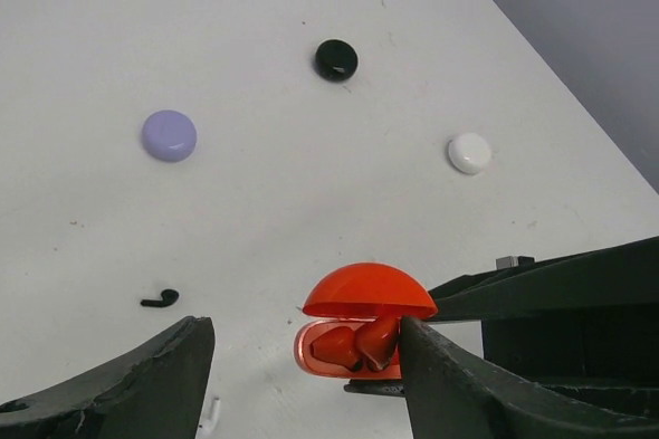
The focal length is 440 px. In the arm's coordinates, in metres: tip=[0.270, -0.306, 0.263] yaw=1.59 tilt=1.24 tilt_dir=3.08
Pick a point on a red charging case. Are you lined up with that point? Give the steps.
Red charging case: pixel (360, 293)
Going straight down, the gripper lands at: (296, 330)
Offset right in the image ≈ 0.017 m
Offset up in the image ≈ 0.010 m
Image right, in the arm's axes = (cos(yaw), sin(yaw)) = (cos(1.59), sin(1.59)) = (-0.019, 1.000)
Image up, in the arm's axes = (-sin(yaw), cos(yaw)) = (-1.000, -0.019)
Move = offset right × image right + offset up × image up = 0.017 × (-0.019, 1.000) + 0.010 × (-1.000, -0.019) = (-0.010, 0.017) m
Target = tip + move = (0.270, -0.306) + (-0.010, 0.017) = (0.260, -0.289) m
Length of the move = √((-0.010)² + 0.017²) = 0.01972 m
Lined up (within 0.02 m)? 0.01972 < 0.02, so yes
